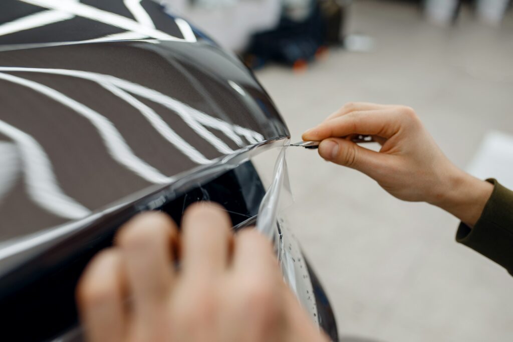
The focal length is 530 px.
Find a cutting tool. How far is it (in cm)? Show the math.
Position in the image: (317, 143)
Opposite edges: (290, 145), (373, 139)
Span in pixels = √((373 − 290)² + (145 − 139)²) = 83 px
Physical span ≈ 7.2 cm
Depth = focal length × physical span ÷ span in pixels = 530 × 7.2 ÷ 83 = 46.0 cm
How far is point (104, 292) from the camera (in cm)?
22.4
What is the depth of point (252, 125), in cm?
31.9
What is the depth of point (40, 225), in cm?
24.6
